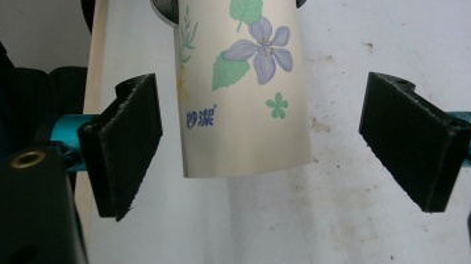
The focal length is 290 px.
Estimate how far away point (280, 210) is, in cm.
20.1
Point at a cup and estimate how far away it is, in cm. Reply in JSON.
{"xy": [242, 74], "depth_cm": 9.8}
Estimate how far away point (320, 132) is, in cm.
23.5
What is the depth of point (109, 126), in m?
0.072
